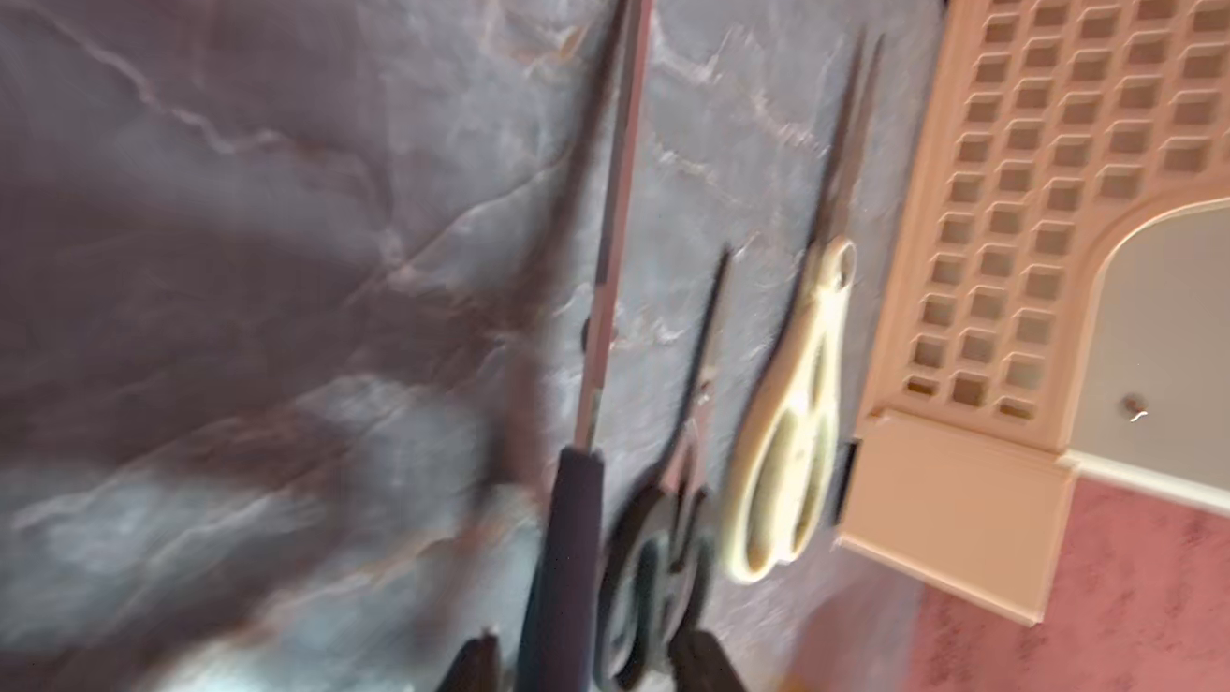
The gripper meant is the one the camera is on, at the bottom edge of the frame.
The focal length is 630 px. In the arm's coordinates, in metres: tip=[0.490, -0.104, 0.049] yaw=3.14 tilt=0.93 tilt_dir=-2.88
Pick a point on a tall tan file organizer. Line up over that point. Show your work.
Tall tan file organizer: pixel (1209, 51)
Spot straight below the gripper: (442, 573)
Gap right in the picture ≈ 0.346 m
Gap up in the picture ≈ 0.104 m
Picture right, in the arm's axes = (cos(yaw), sin(yaw)) = (cos(3.14), sin(3.14)) = (-1.000, 0.002)
Picture up, in the arm's axes = (-sin(yaw), cos(yaw)) = (-0.002, -1.000)
Move = gap right × picture right + gap up × picture up = 0.346 × (-1.000, 0.002) + 0.104 × (-0.002, -1.000) = (-0.346, -0.103) m
Target = tip + move = (0.490, -0.104) + (-0.346, -0.103) = (0.144, -0.207) m
Distance to move = √((-0.346)² + (-0.103)²) = 0.361 m
Lined up before moving (within 0.02 m)? 0.361 ≥ 0.02, so no
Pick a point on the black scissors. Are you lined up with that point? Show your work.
Black scissors: pixel (661, 543)
Spot straight below the gripper: (442, 573)
Gap right in the picture ≈ 0.069 m
Gap up in the picture ≈ -0.030 m (measured in the arm's xy plane; from this camera angle, the point appears above the landing spot)
Picture right, in the arm's axes = (cos(yaw), sin(yaw)) = (cos(3.14), sin(3.14)) = (-1.000, 0.002)
Picture up, in the arm's axes = (-sin(yaw), cos(yaw)) = (-0.002, -1.000)
Move = gap right × picture right + gap up × picture up = 0.069 × (-1.000, 0.002) + (-0.030) × (-0.002, -1.000) = (-0.069, 0.030) m
Target = tip + move = (0.490, -0.104) + (-0.069, 0.030) = (0.421, -0.074) m
Distance to move = √((-0.069)² + 0.030²) = 0.075 m
Lined up (within 0.02 m)? 0.075 ≥ 0.02, so no
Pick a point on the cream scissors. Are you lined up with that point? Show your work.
Cream scissors: pixel (785, 449)
Spot straight below the gripper: (442, 573)
Gap right in the picture ≈ 0.146 m
Gap up in the picture ≈ -0.033 m (measured in the arm's xy plane; from this camera angle, the point appears above the landing spot)
Picture right, in the arm's axes = (cos(yaw), sin(yaw)) = (cos(3.14), sin(3.14)) = (-1.000, 0.002)
Picture up, in the arm's axes = (-sin(yaw), cos(yaw)) = (-0.002, -1.000)
Move = gap right × picture right + gap up × picture up = 0.146 × (-1.000, 0.002) + (-0.033) × (-0.002, -1.000) = (-0.146, 0.033) m
Target = tip + move = (0.490, -0.104) + (-0.146, 0.033) = (0.344, -0.071) m
Distance to move = √((-0.146)² + 0.033²) = 0.150 m
Lined up (within 0.02 m)? 0.150 ≥ 0.02, so no
